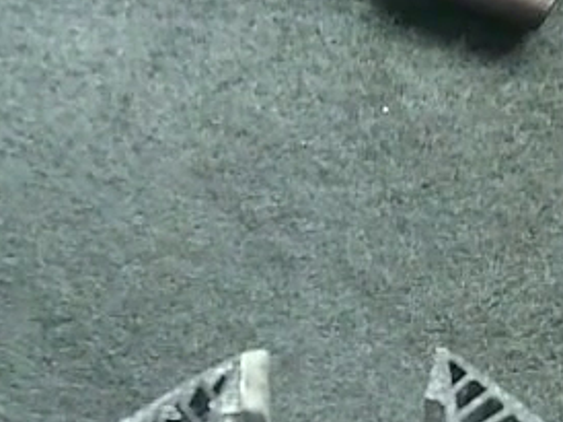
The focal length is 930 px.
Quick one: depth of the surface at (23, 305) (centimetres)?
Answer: About 15.3 cm.
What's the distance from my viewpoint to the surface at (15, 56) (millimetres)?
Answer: About 166 mm.
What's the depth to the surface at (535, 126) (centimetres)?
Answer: About 17.4 cm.
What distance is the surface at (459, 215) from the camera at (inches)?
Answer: About 6.6 in.
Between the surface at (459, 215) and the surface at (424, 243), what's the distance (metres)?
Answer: About 0.009 m.
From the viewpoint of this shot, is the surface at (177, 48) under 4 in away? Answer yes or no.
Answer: No.
